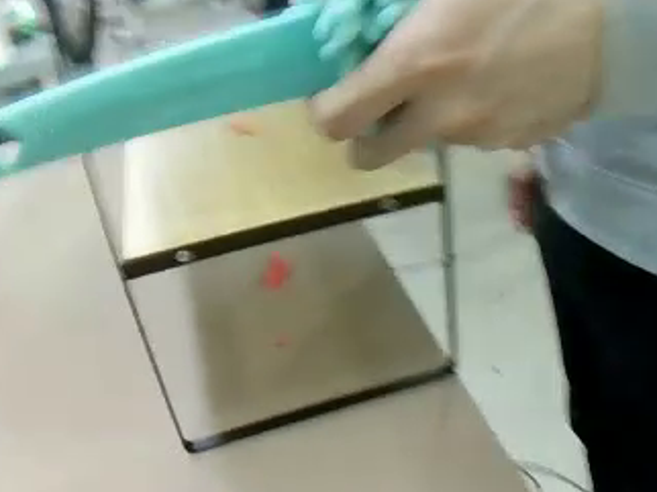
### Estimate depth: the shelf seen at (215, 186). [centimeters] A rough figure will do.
49cm.

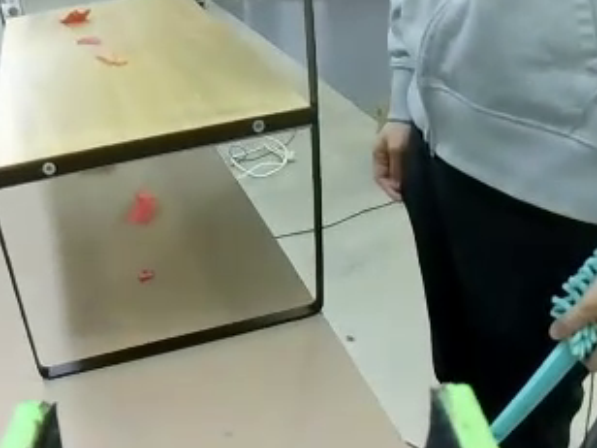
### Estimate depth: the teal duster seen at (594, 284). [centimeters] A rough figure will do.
59cm.

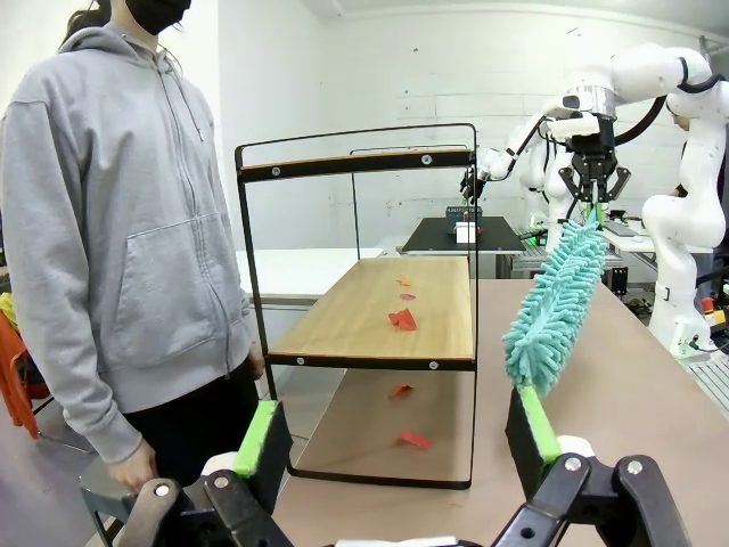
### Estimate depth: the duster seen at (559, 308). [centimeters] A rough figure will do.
44cm.

